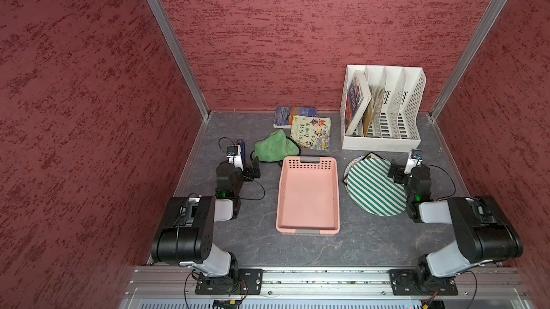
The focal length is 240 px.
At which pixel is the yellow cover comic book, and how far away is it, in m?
(373, 110), 0.922 m
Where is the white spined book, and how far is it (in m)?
(359, 97), 0.955 m
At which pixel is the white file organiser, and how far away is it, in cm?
(382, 108), 105.2 cm
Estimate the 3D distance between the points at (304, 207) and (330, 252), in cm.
18.3
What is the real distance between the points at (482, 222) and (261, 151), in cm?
79.4
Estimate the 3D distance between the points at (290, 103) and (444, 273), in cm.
91.7
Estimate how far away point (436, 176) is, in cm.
101.2
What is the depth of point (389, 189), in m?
0.934
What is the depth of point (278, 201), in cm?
84.2
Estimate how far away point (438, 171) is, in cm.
101.9
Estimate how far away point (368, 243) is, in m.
0.836
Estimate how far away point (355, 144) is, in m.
1.058
